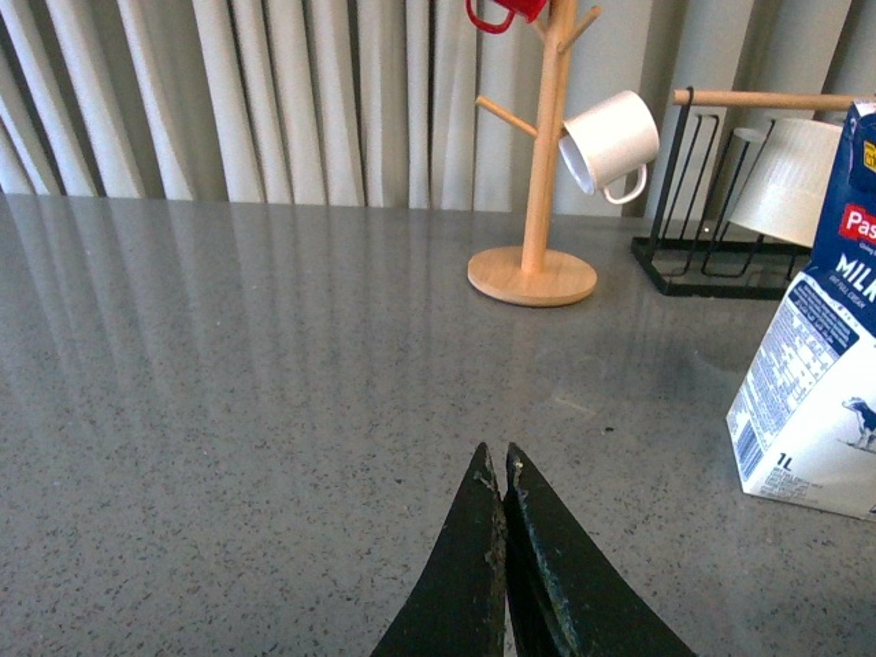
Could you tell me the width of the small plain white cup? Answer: Maybe 8.7 cm.
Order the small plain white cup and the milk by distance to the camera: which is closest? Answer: The milk sits closer.
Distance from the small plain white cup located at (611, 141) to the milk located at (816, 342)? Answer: Estimated: 25.8 cm.
